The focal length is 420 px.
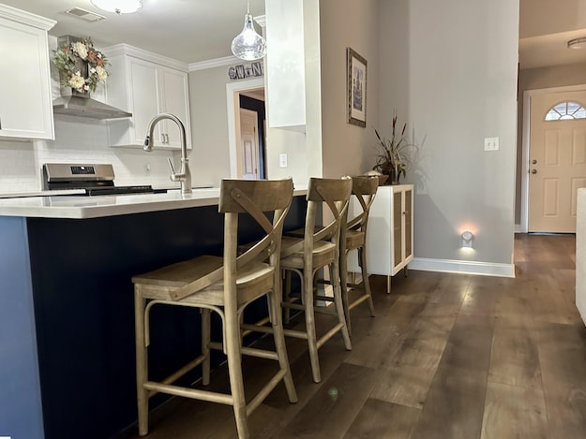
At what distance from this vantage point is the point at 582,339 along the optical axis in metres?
2.24

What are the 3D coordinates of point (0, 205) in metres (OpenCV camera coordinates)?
(-0.85, -0.04, 1.21)

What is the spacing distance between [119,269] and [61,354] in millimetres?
331

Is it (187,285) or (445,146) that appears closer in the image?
(187,285)

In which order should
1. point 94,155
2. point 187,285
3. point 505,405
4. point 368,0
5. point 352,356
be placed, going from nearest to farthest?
1. point 187,285
2. point 505,405
3. point 352,356
4. point 368,0
5. point 94,155

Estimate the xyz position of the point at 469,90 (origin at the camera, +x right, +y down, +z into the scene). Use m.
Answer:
(1.55, -1.14, 3.65)

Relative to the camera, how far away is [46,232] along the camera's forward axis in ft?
4.08

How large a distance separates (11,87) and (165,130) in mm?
1713

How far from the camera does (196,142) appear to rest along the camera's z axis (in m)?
5.41

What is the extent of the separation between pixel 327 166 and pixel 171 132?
2.88 m

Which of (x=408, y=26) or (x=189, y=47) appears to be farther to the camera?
(x=189, y=47)

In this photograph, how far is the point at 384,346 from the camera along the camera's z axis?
222cm

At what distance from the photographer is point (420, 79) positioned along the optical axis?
3.84 meters

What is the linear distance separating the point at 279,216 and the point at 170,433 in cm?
88

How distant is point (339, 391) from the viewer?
1769mm

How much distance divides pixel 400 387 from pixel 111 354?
118cm

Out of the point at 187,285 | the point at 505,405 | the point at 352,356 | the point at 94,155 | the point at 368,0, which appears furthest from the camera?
the point at 94,155

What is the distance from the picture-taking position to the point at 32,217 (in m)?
1.19

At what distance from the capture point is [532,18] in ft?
14.4

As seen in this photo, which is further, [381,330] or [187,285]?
[381,330]

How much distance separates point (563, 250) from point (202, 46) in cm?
469

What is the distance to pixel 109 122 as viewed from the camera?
15.4ft

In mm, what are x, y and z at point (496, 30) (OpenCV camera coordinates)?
(1718, -1600, 3510)
